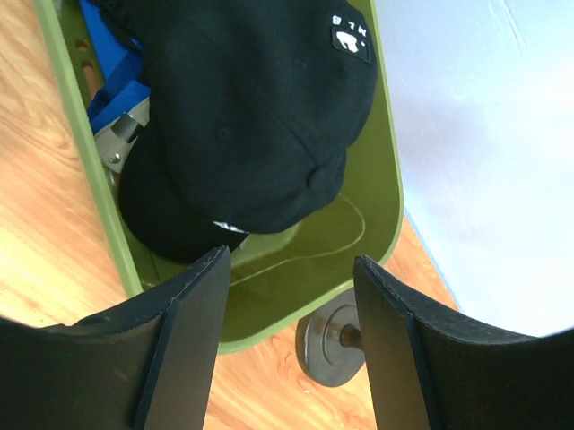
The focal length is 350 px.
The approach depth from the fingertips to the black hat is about 0.10 m.
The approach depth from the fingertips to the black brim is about 0.11 m.
